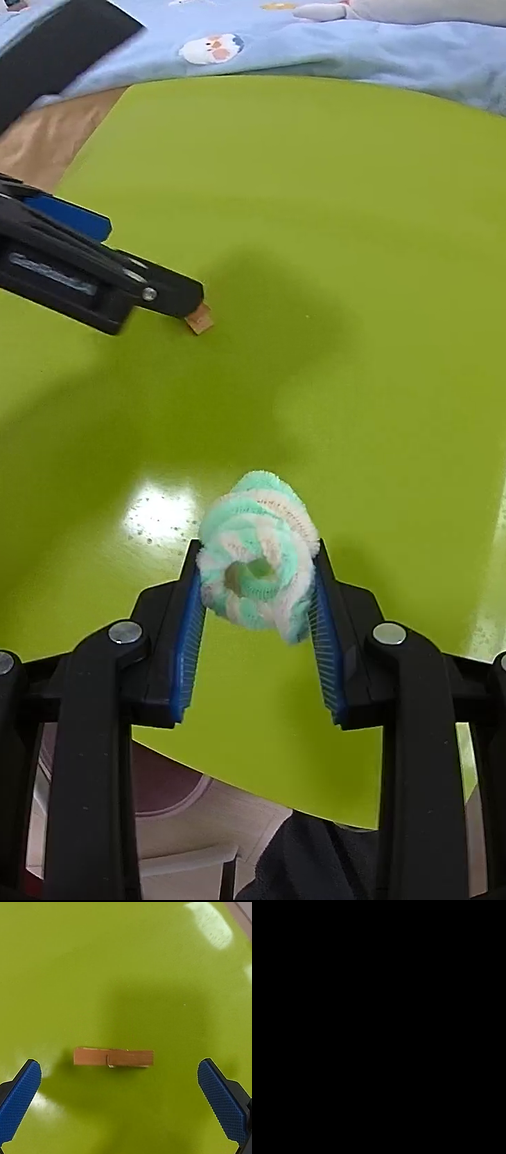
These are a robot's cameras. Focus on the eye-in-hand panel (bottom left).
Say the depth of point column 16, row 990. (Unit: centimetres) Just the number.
14.9
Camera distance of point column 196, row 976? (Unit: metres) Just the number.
0.176
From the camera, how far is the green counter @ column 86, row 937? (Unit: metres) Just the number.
0.164
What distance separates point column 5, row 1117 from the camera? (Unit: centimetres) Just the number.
6.6
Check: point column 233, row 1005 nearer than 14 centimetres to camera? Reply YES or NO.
NO.
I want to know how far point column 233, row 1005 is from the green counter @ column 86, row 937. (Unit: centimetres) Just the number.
16.4
